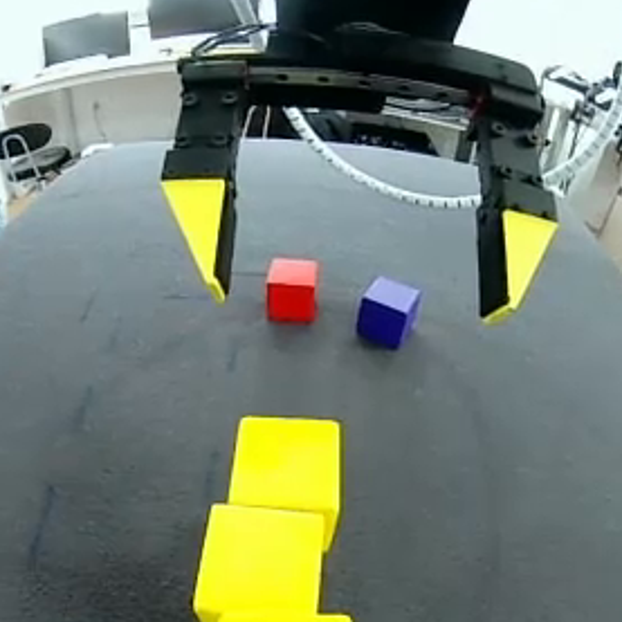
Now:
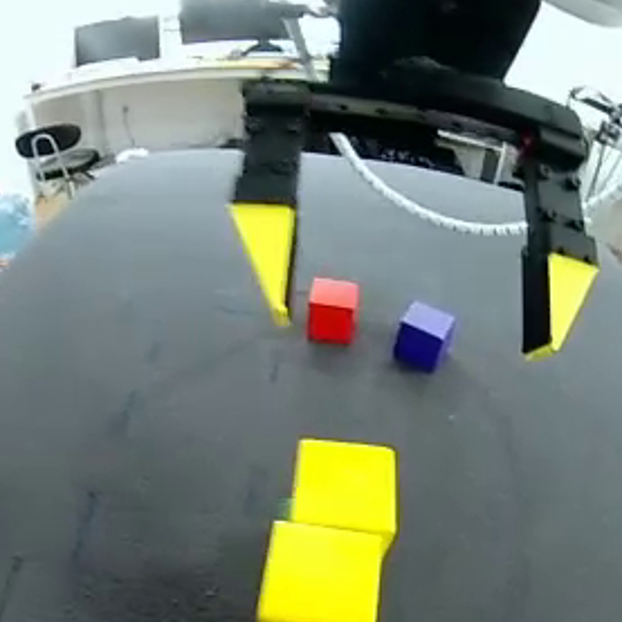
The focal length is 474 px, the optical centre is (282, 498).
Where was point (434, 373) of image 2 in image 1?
[399, 350]
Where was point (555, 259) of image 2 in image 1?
[510, 216]
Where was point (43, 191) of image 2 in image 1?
[16, 192]
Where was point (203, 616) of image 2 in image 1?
[160, 608]
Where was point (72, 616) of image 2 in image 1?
[32, 613]
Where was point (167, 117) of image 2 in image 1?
[137, 112]
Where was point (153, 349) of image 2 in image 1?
[110, 339]
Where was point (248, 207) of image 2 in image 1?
[180, 182]
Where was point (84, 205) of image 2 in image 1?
[44, 200]
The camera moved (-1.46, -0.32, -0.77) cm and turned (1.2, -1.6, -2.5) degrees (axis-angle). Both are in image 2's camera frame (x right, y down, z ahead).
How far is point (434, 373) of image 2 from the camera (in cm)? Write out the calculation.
Same point in image 1: (399, 350)
Lens distortion: too large to triangulate
Depth by eye ≈ 29.8 cm
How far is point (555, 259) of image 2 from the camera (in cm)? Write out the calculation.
Same point in image 1: (510, 216)
Lens distortion: too large to triangulate
Depth by eye ≈ 12.7 cm
